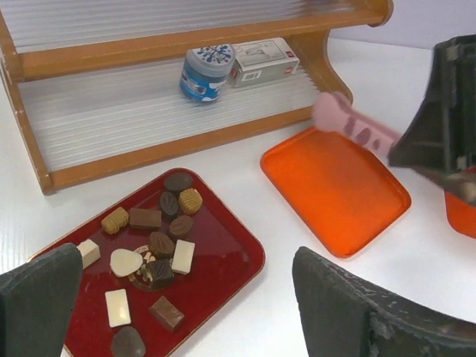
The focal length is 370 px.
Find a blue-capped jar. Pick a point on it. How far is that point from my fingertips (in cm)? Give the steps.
Where the fingertips would meet: at (185, 251), depth ≈ 14.9 cm
Blue-capped jar: at (210, 60), depth ≈ 48.1 cm
Forward = object depth - fingertip depth = 48.1 - 14.9 = 33.2 cm
Right of the fingertips ≈ 1.9 cm
Down from the fingertips ≈ -21.0 cm
Straight-line distance = sqrt(forward^2 + right^2 + down^2) = sqrt(33.2^2 + 1.9^2 + (-21.0)^2) = 39.3 cm
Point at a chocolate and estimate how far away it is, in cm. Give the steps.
Location: (165, 311)
Edges: (155, 302), (178, 324)
Apparent span = sqrt((178 - 155)^2 + (324 - 302)^2) = 32 px
Physical span ≈ 3.3 cm
Depth = focal length * physical span / apparent span = 370 * 3.3 / 32 = 38.2 cm
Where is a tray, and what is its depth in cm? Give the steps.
Location: (227, 262)
Edges: (89, 220), (192, 332)
Apparent span = sqrt((192 - 89)^2 + (332 - 220)^2) = 152 px
Physical span ≈ 16.8 cm
Depth = focal length * physical span / apparent span = 370 * 16.8 / 152 = 40.9 cm
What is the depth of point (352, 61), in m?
0.700
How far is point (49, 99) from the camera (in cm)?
49.1
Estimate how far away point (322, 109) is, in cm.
42.0
